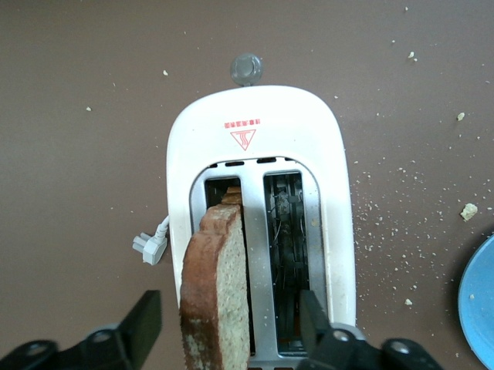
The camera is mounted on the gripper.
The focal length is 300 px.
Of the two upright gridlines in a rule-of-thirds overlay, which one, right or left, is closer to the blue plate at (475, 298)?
right
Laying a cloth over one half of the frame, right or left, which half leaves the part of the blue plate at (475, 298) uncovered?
left
